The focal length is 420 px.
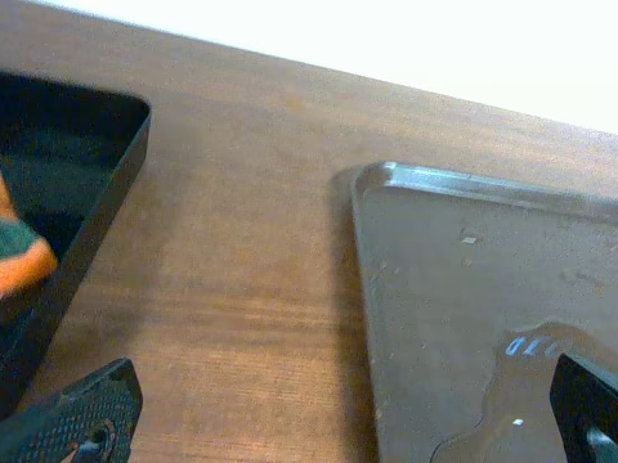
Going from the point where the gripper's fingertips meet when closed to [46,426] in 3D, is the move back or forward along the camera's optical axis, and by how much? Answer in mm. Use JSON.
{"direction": "back", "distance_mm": 23}

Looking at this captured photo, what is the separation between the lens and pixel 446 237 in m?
0.335

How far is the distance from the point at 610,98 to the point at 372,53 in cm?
34.6

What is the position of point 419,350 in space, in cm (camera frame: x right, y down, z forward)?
(6.8, 7.4, 25.3)

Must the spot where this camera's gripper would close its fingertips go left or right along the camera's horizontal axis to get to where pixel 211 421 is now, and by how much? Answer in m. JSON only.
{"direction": "left", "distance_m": 0.055}

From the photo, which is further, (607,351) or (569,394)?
(607,351)

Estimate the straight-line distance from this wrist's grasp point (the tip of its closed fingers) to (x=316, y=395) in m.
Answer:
0.140

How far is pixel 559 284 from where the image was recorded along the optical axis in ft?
1.039

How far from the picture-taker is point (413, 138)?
1.467ft

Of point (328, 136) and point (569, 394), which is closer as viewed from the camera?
point (569, 394)

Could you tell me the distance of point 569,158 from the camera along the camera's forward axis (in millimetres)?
486

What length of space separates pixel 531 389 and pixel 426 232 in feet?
0.456

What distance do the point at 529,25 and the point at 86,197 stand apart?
518mm

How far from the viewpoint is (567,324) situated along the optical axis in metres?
0.287

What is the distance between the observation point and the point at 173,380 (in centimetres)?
21.9

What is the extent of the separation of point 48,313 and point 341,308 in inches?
6.13

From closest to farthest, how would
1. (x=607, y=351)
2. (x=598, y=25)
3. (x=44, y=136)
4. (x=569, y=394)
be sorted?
(x=569, y=394) → (x=607, y=351) → (x=44, y=136) → (x=598, y=25)

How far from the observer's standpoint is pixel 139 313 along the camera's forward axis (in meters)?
0.243

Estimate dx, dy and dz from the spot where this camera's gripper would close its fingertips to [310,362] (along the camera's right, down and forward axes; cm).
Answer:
(-0.7, 4.0, 14.3)

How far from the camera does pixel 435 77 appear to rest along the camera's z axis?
54.1 centimetres

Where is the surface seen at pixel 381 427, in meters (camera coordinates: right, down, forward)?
(0.038, 0.101, 0.212)

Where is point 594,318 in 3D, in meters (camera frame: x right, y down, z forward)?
(0.217, 0.066, 0.296)

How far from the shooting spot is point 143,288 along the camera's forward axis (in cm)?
25.6

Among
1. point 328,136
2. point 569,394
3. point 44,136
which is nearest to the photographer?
point 569,394

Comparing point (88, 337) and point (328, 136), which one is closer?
point (88, 337)

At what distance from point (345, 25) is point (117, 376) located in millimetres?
505

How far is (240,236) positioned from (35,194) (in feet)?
0.442
